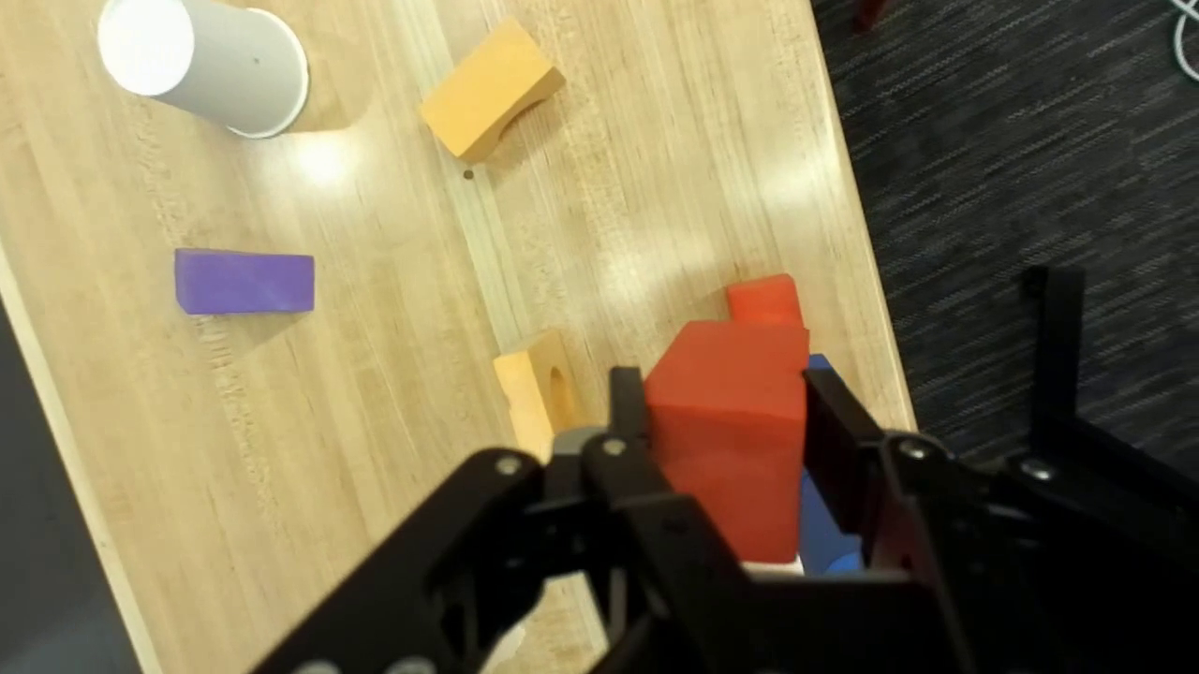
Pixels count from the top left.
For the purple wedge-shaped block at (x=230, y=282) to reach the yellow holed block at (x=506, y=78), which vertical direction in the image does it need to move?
Up
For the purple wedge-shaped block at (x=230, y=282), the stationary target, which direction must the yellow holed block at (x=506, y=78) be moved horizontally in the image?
Left
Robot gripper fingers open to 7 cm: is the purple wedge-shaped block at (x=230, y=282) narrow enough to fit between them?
Yes
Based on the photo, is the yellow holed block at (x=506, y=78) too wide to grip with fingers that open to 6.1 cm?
No
